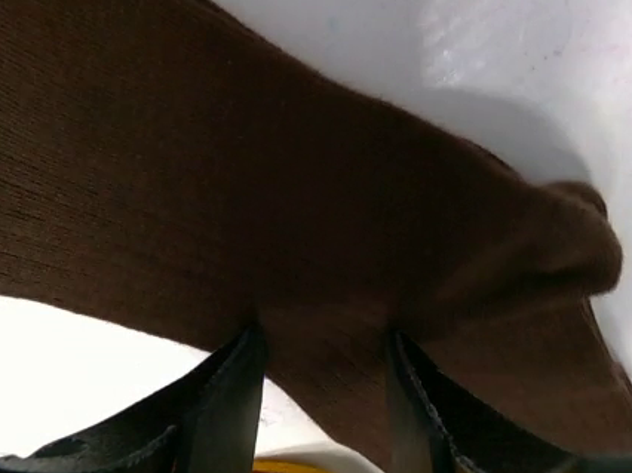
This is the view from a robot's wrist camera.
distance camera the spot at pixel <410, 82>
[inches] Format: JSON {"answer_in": 4.5}
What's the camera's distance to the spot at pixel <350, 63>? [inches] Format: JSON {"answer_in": 4.4}
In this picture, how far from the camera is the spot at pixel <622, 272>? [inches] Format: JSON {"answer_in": 5.7}
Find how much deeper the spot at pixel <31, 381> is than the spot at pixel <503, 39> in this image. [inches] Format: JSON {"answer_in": 2.1}
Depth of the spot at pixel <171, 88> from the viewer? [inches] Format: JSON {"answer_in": 4.2}
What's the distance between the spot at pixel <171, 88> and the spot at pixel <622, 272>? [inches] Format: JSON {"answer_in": 4.6}
